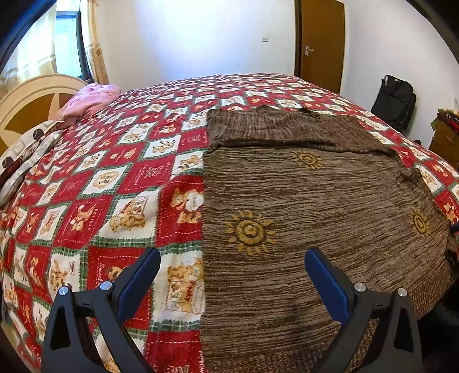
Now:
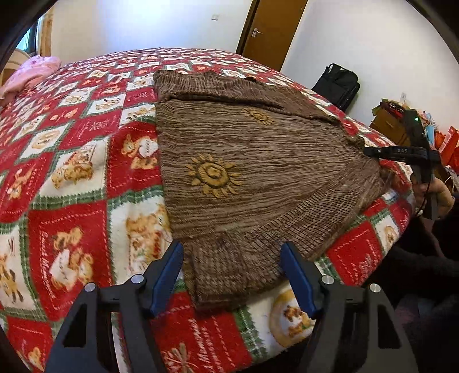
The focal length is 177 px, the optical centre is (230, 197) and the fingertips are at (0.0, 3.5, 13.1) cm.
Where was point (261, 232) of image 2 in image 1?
[285, 290]
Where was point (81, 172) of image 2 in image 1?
[134, 221]
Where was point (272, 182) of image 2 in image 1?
[308, 239]
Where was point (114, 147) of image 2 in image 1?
[164, 201]
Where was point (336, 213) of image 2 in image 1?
[372, 270]
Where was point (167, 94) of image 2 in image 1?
[215, 142]
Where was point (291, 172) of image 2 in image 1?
[333, 226]
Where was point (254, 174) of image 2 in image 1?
[291, 231]
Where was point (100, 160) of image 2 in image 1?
[151, 212]
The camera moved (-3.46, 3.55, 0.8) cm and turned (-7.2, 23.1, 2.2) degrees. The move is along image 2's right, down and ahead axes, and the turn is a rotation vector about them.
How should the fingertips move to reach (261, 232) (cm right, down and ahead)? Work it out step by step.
Same point in image 1: (285, 290)
Lens distortion: too large to triangulate
Depth ≈ 14.2 cm
Right of the camera = (x − centre x) × depth ÷ focal length = (261 − 230) × 14.2 ÷ 177 = 2.5 cm
Down from the camera = (y − centre y) × depth ÷ focal length = (232 − 197) × 14.2 ÷ 177 = 2.8 cm
From the fingertips = (right, down, depth) − fingertips = (2.5, 2.8, 14.2) − (0.0, 3.5, 13.1) = (2.5, -0.7, 1.1) cm
Would the fingertips close on that exact spot? maybe
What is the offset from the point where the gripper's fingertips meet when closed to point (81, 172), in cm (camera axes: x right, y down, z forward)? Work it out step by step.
Same point in image 1: (134, 221)
Lens distortion: too large to triangulate
Depth ≈ 11.4 cm
Right of the camera ≈ -13.3 cm
Down from the camera ≈ -2.2 cm
From the fingertips = (right, down, depth) − fingertips = (-13.3, -2.2, 11.4) − (0.0, 3.5, 13.1) = (-13.3, -5.7, -1.7) cm
Would the fingertips close on that exact spot? no
